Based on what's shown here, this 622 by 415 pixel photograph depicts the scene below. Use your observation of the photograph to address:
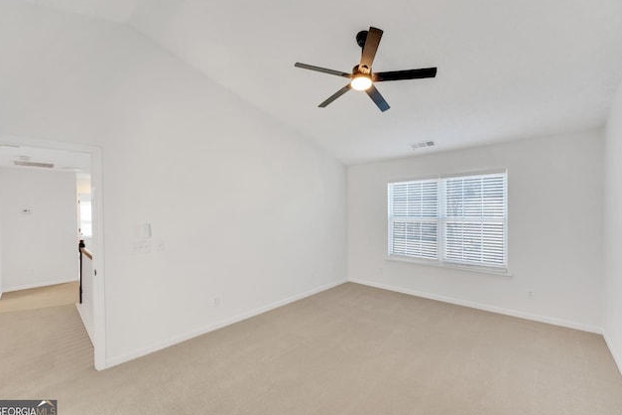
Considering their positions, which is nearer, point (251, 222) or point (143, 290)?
point (143, 290)

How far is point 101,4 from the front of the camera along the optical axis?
2.48 m

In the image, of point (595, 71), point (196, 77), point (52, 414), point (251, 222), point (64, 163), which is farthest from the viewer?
point (64, 163)

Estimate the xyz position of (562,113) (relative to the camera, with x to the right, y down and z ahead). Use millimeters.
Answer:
(2903, -1079, 3146)

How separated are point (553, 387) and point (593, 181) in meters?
2.59

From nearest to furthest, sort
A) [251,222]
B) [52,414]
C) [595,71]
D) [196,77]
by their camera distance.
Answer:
[52,414], [595,71], [196,77], [251,222]

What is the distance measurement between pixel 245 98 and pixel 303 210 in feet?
6.74

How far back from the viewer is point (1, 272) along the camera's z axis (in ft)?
16.7

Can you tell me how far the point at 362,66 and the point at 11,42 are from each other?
9.16 feet

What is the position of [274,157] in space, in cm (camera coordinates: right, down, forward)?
(-59, -80, 436)

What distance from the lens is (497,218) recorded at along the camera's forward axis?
13.5 ft

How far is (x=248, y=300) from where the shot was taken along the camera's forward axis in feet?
13.0

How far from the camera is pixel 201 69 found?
341 cm

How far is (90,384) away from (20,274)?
4706mm

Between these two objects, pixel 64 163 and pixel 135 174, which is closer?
pixel 135 174

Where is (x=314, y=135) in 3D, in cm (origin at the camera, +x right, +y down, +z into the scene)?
(7, -124, 472)

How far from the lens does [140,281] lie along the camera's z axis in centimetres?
296

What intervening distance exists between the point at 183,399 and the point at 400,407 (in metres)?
1.75

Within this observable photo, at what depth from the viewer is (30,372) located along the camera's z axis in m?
2.55

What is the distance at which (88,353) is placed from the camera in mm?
2916

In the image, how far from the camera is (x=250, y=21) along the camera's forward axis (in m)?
2.58

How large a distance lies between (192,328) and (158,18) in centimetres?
344

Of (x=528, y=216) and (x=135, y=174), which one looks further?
(x=528, y=216)
